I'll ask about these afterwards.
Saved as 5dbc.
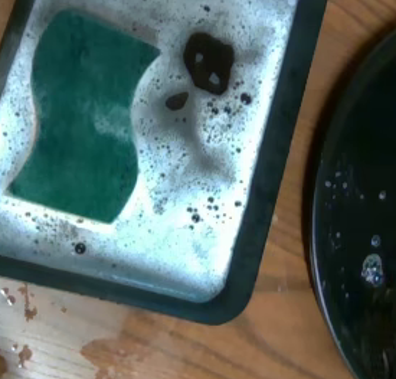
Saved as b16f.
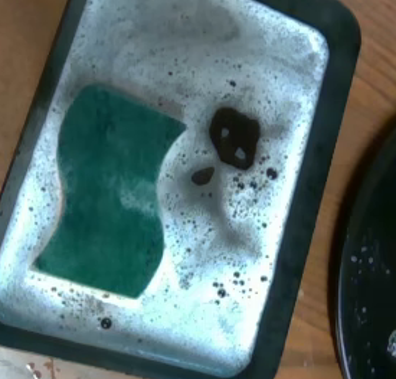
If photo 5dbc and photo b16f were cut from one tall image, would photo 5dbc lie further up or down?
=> down
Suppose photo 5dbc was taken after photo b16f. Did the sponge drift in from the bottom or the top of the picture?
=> the bottom
